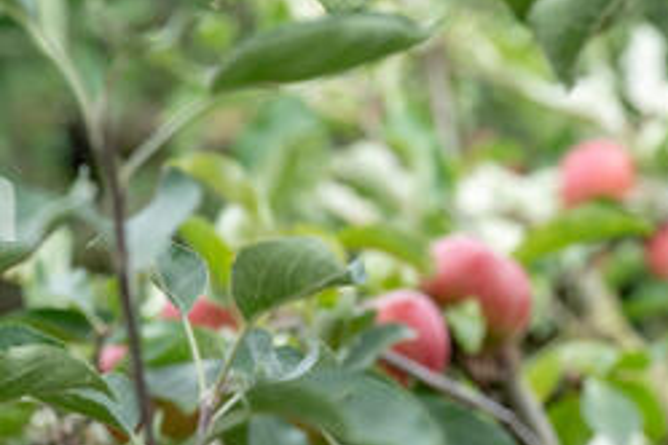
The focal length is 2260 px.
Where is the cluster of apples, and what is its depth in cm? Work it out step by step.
Location: (454, 288)
Edges: (393, 347), (521, 269)
Apparent size = √((521 - 393)² + (347 - 269)²) = 150 px
Real size ≈ 9.5 cm
Distance from the camera = focal length × real size / apparent size = 2260 × 9.5 / 150 = 143.1 cm
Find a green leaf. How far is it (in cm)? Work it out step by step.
Location: (317, 49)
Edges: (213, 79), (427, 30)
Apparent size = √((427 - 213)² + (79 - 30)²) = 220 px
Real size ≈ 8.9 cm
Distance from the camera = focal length × real size / apparent size = 2260 × 8.9 / 220 = 91.4 cm
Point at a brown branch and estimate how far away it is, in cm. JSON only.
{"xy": [127, 290], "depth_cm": 99.4}
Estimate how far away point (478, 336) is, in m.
1.40
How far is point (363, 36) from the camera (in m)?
0.91
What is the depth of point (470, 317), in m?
1.41
